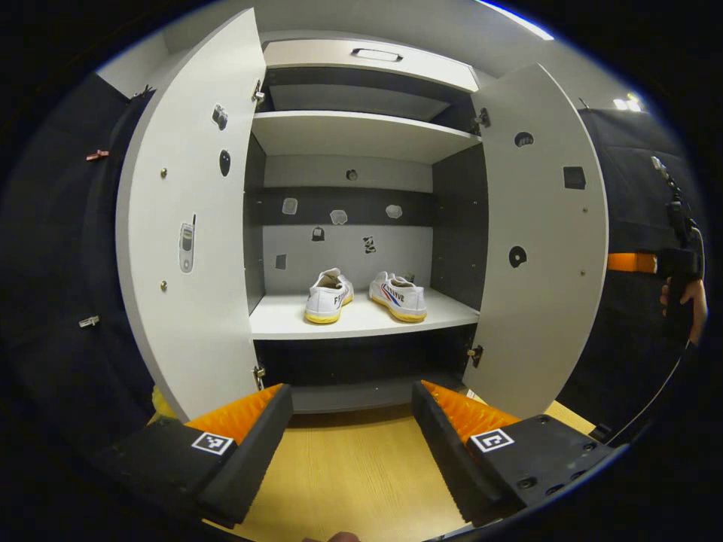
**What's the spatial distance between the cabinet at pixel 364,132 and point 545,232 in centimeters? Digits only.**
40.4

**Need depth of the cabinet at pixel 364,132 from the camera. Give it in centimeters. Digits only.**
42.7

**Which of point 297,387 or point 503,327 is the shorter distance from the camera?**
point 503,327

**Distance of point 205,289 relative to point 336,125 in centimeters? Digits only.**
40.8

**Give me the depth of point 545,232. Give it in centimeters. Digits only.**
28.1

